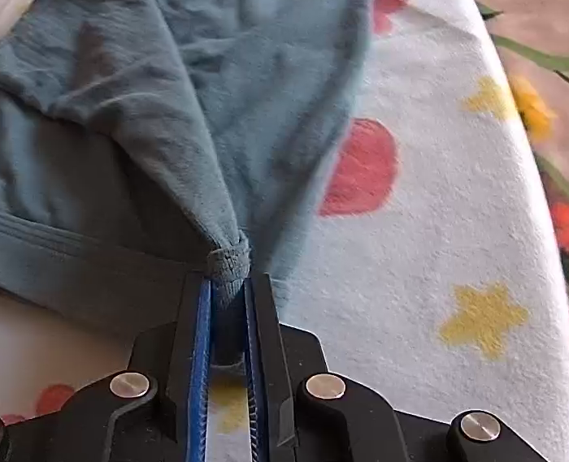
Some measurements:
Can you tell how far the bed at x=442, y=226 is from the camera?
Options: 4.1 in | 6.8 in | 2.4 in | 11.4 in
6.8 in
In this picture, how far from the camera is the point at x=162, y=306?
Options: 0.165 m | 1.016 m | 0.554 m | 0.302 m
0.165 m
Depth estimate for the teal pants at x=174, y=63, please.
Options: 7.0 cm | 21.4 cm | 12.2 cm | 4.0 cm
21.4 cm
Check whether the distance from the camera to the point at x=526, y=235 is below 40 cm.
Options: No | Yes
Yes
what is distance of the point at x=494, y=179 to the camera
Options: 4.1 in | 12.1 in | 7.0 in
7.0 in
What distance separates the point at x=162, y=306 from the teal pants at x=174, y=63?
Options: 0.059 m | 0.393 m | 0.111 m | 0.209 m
0.111 m
